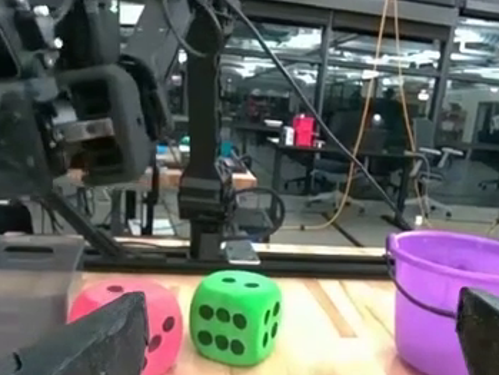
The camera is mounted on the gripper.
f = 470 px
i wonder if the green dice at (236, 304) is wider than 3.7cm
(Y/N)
Y.

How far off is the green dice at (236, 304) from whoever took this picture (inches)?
Around 18.4in.

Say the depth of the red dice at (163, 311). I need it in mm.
Around 442mm.

